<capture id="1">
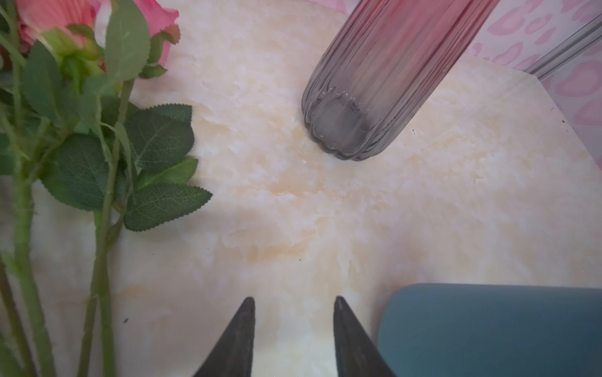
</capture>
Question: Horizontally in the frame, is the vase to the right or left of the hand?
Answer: right

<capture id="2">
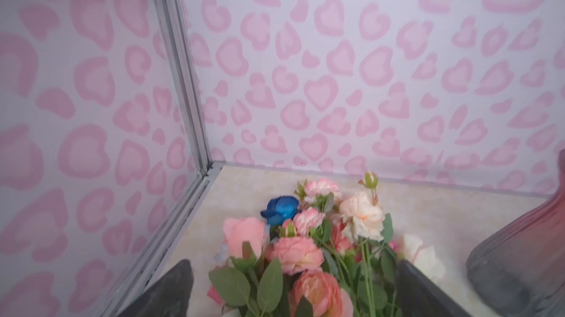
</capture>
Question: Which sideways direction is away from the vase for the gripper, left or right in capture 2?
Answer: left

